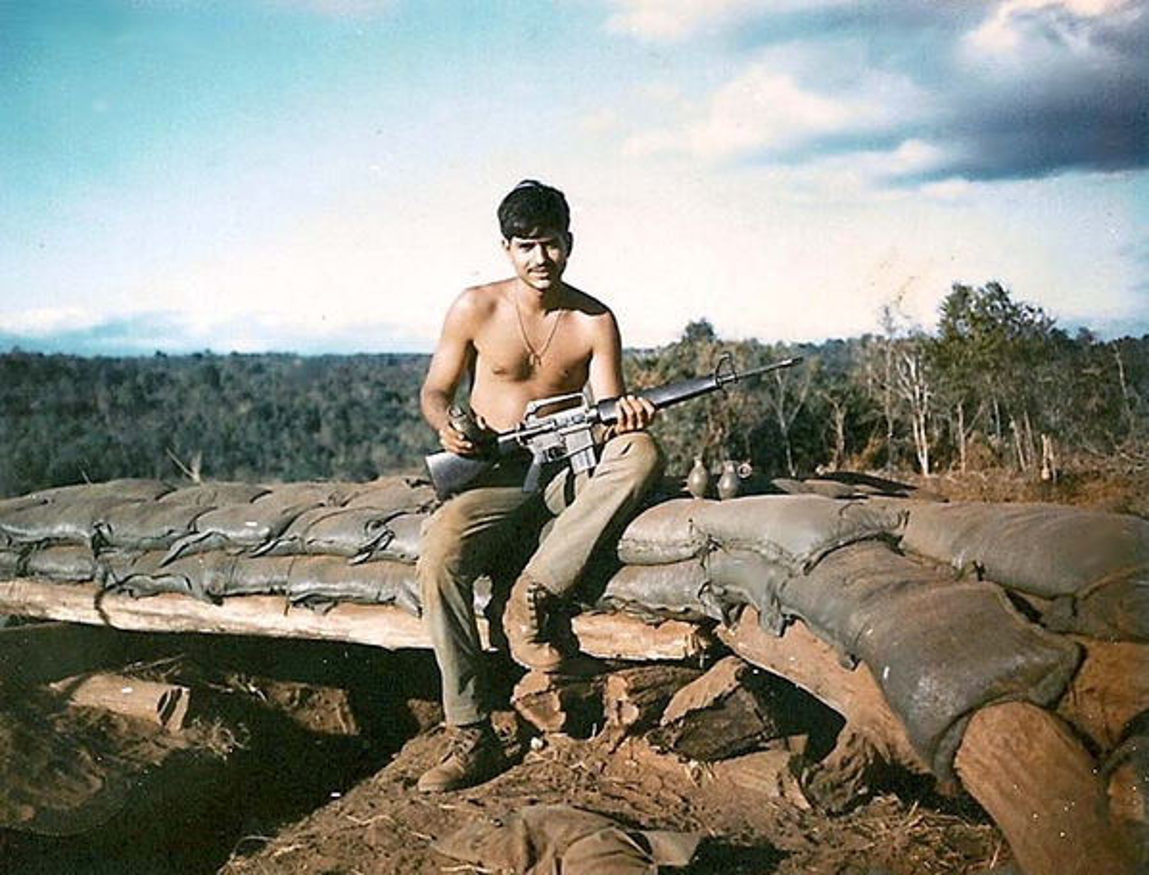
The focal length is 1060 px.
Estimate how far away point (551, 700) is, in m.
4.289
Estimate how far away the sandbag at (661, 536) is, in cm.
401.6
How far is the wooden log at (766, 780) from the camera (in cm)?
391.8
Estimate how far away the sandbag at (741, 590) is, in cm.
360.2
